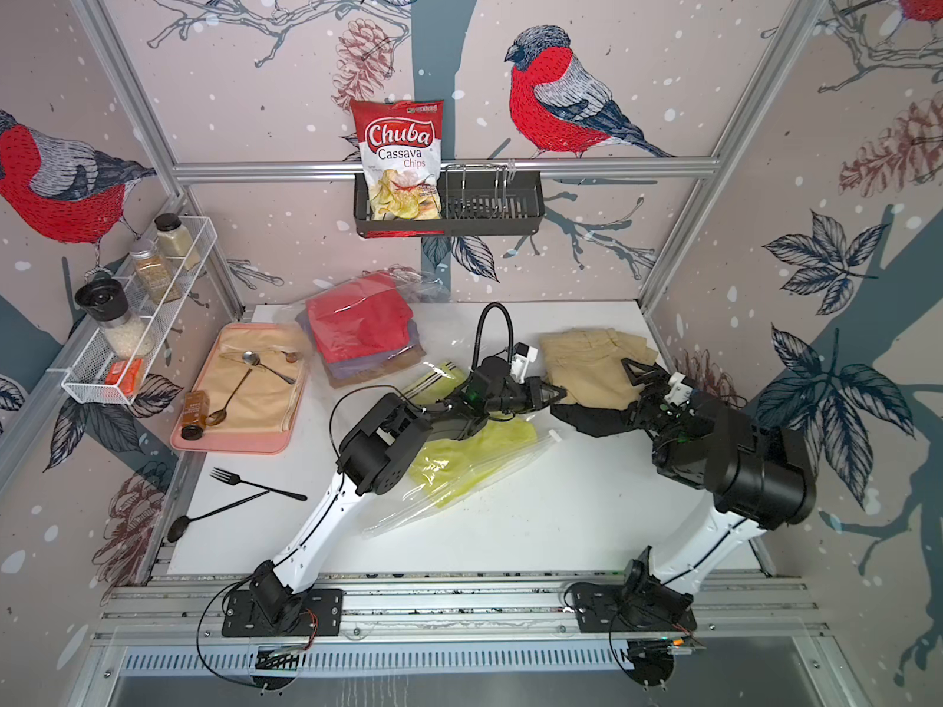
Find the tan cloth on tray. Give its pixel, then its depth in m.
(256, 375), 1.078 m
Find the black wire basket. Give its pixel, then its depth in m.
(478, 200), 1.094 m
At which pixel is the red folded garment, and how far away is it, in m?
(365, 316), 1.076 m
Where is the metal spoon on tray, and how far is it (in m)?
(254, 360), 1.096 m
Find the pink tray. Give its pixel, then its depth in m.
(247, 398), 1.032 m
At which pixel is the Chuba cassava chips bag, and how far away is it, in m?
(401, 157), 0.838 m
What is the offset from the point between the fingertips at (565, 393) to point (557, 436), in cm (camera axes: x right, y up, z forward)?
-2.1, -8.9, -0.9
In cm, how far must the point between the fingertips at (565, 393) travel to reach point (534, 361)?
9.5
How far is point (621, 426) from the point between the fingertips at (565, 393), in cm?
14.8
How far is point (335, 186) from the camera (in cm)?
101.1
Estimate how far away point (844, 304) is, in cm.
68.7
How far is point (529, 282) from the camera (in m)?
1.234
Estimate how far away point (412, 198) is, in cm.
87.6
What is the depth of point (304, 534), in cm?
64.3
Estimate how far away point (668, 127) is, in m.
0.910
